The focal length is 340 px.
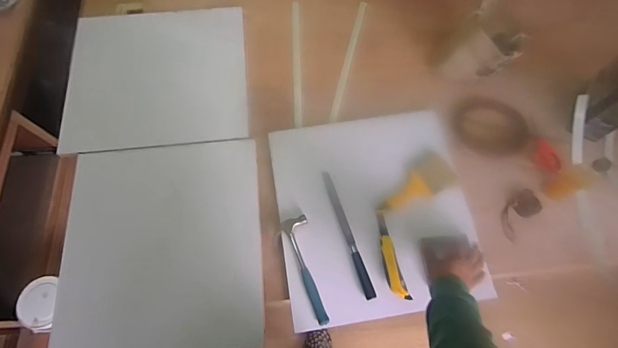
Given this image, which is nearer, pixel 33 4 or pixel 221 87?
pixel 221 87

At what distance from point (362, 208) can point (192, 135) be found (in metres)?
0.620

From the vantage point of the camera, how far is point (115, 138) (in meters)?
1.019

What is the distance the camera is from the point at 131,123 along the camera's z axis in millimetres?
1036

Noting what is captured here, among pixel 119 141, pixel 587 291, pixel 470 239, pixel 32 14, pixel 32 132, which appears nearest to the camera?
pixel 470 239

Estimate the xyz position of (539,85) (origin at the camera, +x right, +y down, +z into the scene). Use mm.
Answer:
(617, -237, 922)

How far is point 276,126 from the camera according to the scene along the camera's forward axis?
89.7cm

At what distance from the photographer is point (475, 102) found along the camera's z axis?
2.967 feet

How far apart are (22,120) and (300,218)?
1.198 m

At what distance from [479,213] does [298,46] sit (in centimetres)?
72.0

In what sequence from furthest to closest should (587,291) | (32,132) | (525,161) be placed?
(32,132), (587,291), (525,161)

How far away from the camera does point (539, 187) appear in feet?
2.800

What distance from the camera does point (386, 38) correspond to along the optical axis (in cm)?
105.7

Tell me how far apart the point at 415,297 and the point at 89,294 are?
778 mm

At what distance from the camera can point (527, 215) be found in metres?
0.838

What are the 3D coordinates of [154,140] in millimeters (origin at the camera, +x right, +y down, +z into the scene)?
(-486, -104, 1079)

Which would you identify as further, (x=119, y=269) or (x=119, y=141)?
(x=119, y=141)

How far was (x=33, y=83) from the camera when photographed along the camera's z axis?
1580mm

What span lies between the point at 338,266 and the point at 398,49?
2.176ft

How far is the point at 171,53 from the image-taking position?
3.384ft

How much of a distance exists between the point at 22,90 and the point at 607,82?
1.972 m

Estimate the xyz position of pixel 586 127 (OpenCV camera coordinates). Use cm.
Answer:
(72.8, -12.2, 90.3)

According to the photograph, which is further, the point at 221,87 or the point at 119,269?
the point at 221,87
